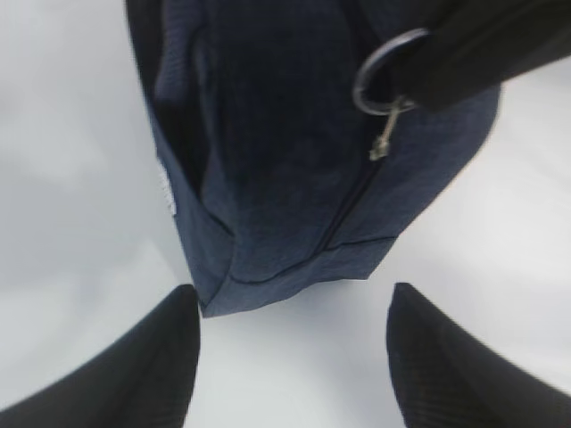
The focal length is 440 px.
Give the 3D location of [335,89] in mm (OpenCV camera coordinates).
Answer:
(17, -36, 145)

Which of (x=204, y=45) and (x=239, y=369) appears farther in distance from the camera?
(x=239, y=369)

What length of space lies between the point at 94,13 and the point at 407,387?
39.3 cm

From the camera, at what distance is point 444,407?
8.1 cm

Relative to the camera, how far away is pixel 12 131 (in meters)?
0.33

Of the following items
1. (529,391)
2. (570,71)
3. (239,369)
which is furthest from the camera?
(570,71)

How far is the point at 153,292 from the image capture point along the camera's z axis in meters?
0.30

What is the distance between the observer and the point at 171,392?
0.09m

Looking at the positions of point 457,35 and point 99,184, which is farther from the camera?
point 99,184

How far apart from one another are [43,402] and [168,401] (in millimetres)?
30

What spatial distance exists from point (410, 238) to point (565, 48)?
0.23 m

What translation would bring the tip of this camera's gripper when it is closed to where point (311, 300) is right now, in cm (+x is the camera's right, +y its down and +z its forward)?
(1.6, 3.8, 18.5)

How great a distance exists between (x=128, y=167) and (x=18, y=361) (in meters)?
0.14

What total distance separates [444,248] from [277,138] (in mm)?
227

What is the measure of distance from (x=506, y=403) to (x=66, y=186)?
12.57 inches

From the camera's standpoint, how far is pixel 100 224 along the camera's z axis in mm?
311

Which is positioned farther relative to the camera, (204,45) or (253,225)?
(253,225)

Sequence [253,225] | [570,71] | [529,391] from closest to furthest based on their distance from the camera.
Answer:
[529,391] → [253,225] → [570,71]

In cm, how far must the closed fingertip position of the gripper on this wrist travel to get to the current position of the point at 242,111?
6.5

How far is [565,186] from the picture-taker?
14.17 inches

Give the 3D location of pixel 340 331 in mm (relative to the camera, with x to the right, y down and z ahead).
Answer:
(37, 90, 300)

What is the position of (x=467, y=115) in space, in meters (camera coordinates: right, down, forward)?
(0.067, -0.031, 0.163)

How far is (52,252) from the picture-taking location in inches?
11.84

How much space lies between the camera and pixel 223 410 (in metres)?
0.28

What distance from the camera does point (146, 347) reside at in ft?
0.28

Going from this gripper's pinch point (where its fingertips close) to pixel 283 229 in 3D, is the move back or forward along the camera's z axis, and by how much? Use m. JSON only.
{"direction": "forward", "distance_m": 0.057}

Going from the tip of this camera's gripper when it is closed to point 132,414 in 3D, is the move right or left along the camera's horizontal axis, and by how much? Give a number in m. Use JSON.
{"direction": "left", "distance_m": 0.027}
